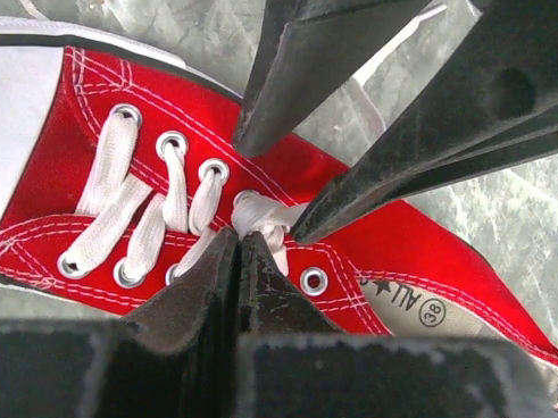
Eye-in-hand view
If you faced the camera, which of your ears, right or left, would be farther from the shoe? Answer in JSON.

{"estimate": "left"}

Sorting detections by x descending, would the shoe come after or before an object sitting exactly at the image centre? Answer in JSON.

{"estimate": "after"}

